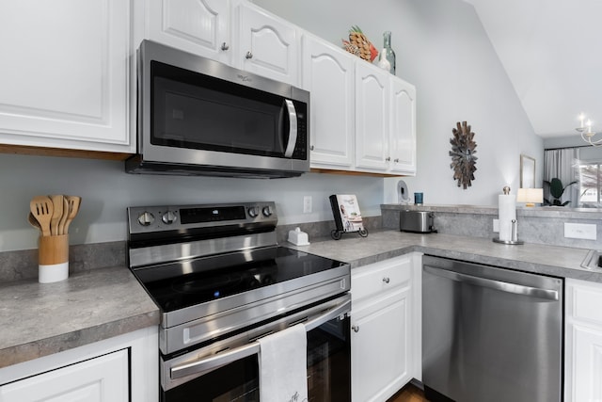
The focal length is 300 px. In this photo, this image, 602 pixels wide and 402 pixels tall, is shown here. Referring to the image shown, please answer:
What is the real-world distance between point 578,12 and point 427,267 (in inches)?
181

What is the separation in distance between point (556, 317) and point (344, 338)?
882 millimetres

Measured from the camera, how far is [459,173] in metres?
3.61

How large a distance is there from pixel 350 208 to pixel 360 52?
3.53 feet

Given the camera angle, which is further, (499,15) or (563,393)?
(499,15)

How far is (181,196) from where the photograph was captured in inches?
56.2

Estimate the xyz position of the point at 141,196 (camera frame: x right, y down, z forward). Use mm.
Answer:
(-713, -21, 1320)

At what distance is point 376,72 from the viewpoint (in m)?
1.95

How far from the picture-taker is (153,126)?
1.02 m

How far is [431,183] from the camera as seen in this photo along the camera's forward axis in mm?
3213

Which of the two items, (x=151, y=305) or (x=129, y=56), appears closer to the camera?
(x=151, y=305)

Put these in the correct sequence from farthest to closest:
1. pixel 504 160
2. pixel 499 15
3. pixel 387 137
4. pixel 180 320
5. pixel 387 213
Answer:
pixel 504 160
pixel 499 15
pixel 387 213
pixel 387 137
pixel 180 320

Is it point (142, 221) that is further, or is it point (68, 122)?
point (142, 221)

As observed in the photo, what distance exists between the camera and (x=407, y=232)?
88.9 inches

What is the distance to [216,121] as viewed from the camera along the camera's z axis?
117cm

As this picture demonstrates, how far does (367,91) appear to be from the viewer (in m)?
1.90

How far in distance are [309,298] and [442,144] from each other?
115 inches

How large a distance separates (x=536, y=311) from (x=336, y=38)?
6.74 feet

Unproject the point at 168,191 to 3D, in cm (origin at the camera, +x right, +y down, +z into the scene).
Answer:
(-63, -4, 140)

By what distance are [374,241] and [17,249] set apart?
168 cm

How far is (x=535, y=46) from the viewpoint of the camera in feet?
14.7

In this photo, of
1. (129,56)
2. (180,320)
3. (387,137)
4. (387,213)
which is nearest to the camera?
(180,320)

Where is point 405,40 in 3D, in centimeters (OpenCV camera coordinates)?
(102, -156, 286)
